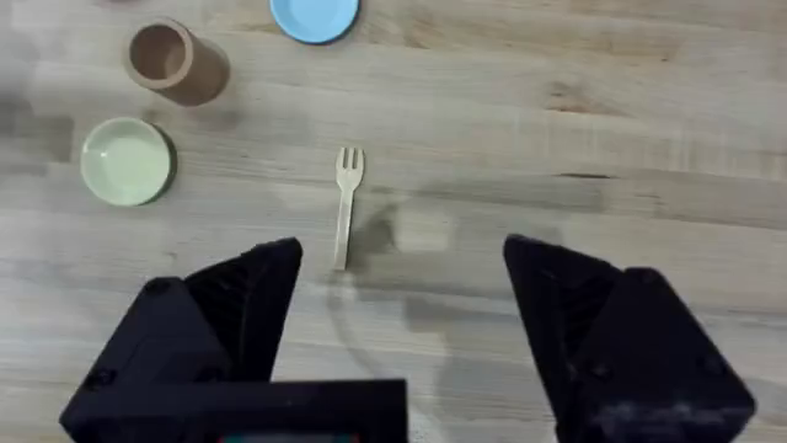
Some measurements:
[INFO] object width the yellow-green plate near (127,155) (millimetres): 81
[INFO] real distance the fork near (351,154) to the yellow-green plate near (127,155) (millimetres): 204
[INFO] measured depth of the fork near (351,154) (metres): 0.411
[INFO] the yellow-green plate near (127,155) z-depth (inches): 16.1
